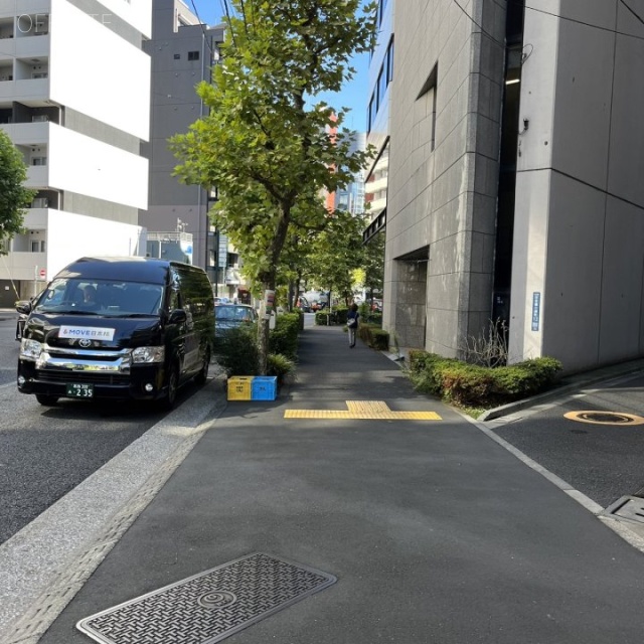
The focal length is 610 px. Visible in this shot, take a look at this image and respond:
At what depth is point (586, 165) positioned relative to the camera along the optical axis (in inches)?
486

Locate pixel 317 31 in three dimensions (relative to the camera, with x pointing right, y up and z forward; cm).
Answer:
(-8, 519, 1084)

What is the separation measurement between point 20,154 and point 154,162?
41.5m

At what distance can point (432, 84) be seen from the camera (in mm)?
17078

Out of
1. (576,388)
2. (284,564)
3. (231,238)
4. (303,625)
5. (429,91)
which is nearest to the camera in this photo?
(303,625)

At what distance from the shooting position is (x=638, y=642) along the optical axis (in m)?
2.97

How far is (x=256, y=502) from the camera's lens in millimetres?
4938

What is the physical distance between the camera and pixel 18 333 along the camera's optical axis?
14719 mm

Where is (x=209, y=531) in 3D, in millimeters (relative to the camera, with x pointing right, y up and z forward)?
(-796, -1489, 4309)

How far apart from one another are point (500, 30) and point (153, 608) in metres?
13.0

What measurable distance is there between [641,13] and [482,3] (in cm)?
457

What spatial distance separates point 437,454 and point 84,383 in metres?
4.52

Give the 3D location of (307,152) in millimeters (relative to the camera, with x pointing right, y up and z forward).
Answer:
(-260, 3016, 10797)

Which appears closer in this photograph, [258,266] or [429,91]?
[258,266]

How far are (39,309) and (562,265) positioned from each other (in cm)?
923

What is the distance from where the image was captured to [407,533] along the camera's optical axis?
4332mm

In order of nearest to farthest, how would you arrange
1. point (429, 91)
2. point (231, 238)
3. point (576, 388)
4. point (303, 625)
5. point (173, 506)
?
1. point (303, 625)
2. point (173, 506)
3. point (576, 388)
4. point (231, 238)
5. point (429, 91)

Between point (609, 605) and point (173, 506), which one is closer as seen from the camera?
point (609, 605)

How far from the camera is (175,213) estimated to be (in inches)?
2768

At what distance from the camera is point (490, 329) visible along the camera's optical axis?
42.0ft

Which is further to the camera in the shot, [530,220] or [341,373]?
[341,373]

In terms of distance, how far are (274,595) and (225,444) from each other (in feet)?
12.2

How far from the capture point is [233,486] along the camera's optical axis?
17.6 ft
